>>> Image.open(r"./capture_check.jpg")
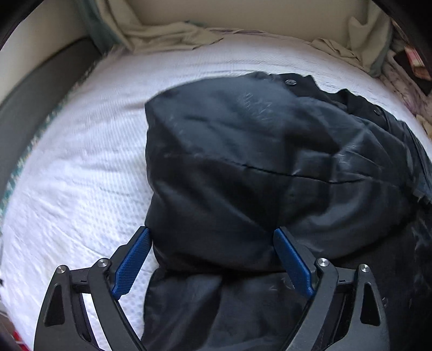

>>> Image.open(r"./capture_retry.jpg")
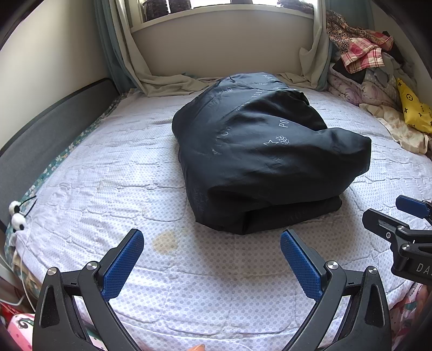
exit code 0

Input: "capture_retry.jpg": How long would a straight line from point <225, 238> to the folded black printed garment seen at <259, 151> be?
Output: 11.8 centimetres
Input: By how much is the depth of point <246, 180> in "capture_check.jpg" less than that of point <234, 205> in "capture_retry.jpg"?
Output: 6.9 centimetres
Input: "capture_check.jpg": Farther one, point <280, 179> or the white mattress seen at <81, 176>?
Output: the white mattress seen at <81, 176>
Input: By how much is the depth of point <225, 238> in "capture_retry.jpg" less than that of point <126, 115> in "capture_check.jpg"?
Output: 4.6 centimetres
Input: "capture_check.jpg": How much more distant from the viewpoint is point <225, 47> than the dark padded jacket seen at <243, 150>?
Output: 27.9 centimetres
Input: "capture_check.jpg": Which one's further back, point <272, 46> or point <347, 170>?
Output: point <272, 46>
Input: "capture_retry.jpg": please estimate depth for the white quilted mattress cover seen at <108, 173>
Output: 35.6 centimetres
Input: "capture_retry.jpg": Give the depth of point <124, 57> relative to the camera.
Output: 69.8 centimetres
